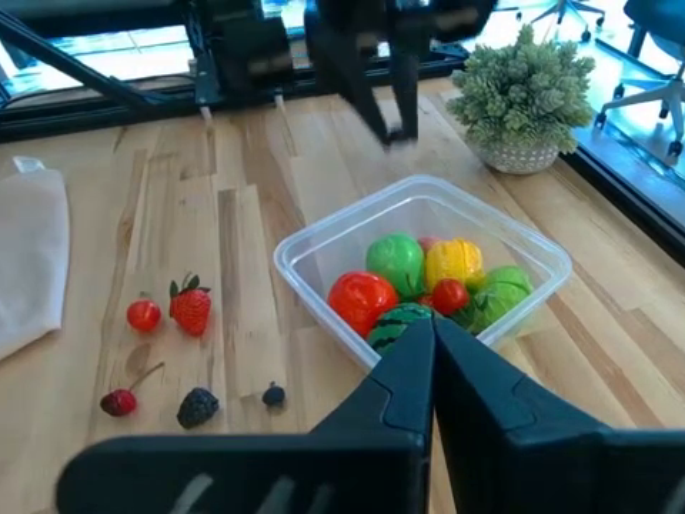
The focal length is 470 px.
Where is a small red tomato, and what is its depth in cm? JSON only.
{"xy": [448, 293], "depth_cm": 34.5}
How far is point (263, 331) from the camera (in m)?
0.381
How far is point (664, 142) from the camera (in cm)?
249.5
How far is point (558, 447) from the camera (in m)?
0.043
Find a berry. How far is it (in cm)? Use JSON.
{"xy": [274, 397], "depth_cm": 32.9}
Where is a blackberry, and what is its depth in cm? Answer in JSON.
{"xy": [199, 407], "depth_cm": 31.8}
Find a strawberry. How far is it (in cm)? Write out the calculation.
Location: (191, 304)
Opposite edges: (170, 305), (210, 305)
Size in pixels = 210 - 170 = 40 px
Real size ≈ 3.1 cm
Distance from the camera = focal length × real size / size in pixels = 470 × 3.1 / 40 = 36.4 cm
